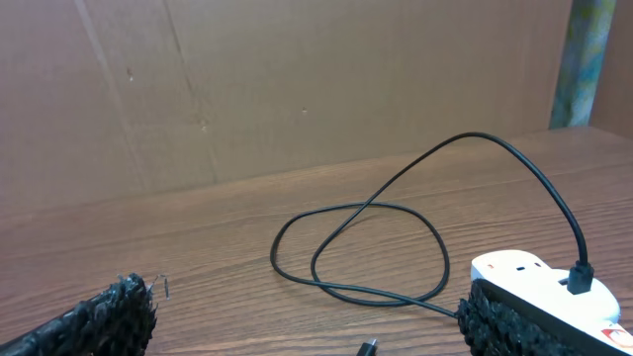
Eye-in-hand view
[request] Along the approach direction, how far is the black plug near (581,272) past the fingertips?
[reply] 45 millimetres along the approach axis.
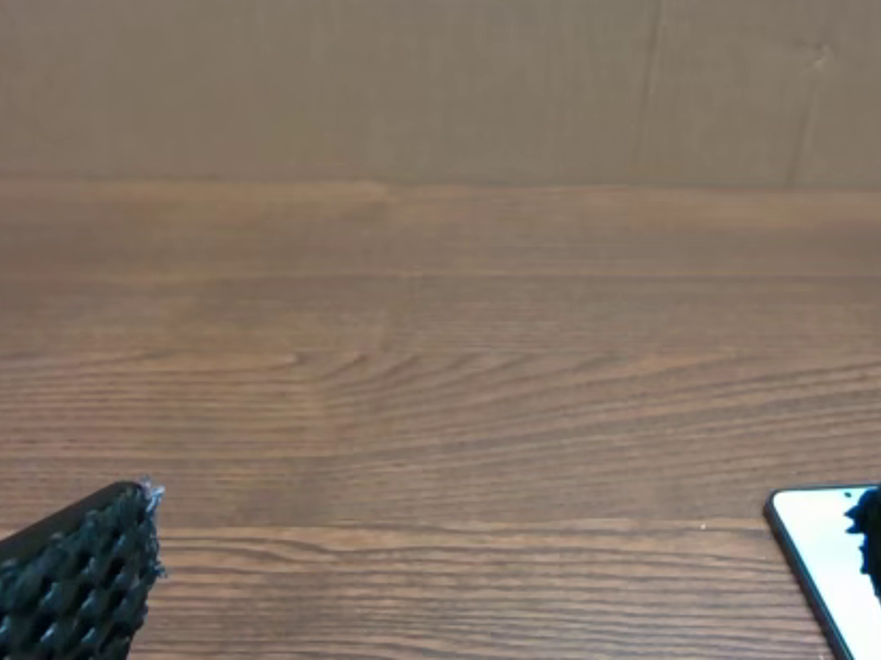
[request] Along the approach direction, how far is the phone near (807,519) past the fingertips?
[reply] 154 millimetres along the approach axis.
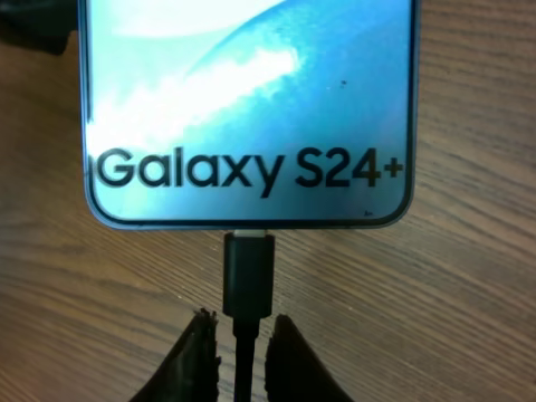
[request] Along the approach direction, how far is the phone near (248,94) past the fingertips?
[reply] 9 millimetres along the approach axis.
